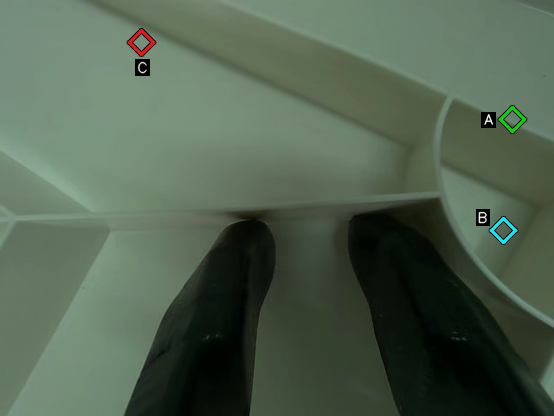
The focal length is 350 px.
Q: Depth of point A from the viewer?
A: 8.7 centimeters
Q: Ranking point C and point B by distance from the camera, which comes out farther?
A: point C
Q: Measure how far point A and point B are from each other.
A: 3.7 centimeters
